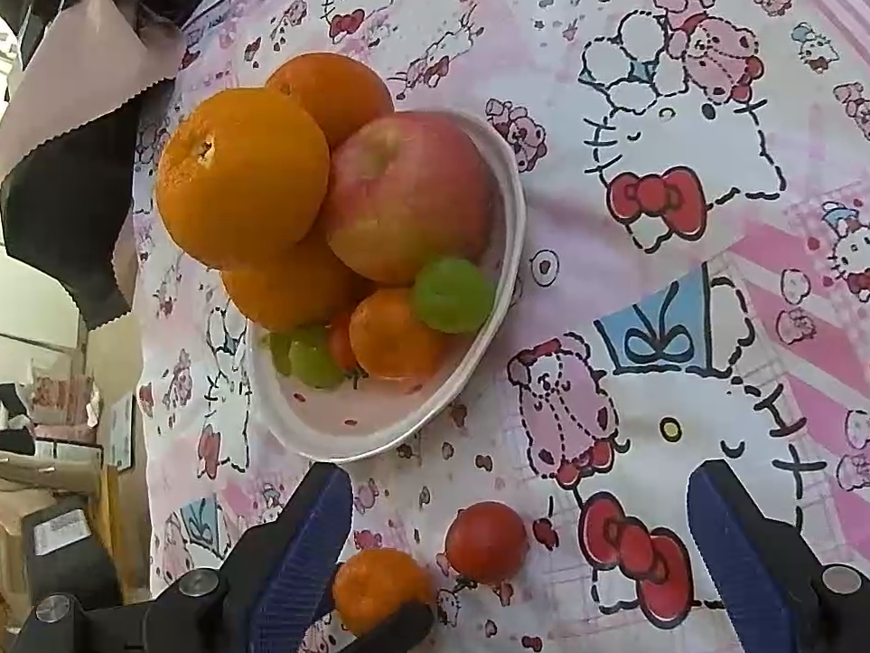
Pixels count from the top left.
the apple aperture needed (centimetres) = 7.8
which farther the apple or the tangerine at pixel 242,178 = apple
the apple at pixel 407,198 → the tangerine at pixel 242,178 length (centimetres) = 6.8
